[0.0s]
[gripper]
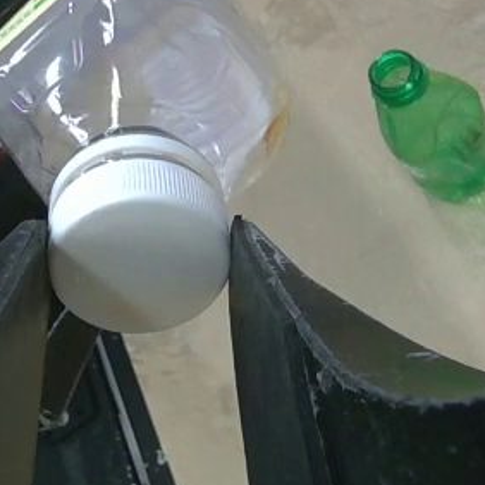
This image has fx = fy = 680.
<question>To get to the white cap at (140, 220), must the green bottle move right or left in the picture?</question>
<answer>left</answer>
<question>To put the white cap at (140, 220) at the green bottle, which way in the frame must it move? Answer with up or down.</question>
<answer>up</answer>
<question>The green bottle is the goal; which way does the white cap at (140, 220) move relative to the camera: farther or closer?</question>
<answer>farther</answer>
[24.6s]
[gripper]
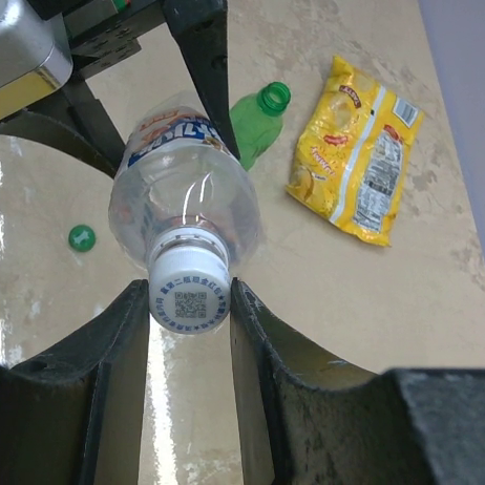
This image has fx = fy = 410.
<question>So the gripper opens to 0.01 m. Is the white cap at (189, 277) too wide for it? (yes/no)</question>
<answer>yes</answer>
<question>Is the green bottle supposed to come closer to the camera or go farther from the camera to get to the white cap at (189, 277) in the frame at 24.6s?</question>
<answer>closer</answer>
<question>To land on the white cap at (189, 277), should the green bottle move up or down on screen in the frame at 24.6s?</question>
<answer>down</answer>
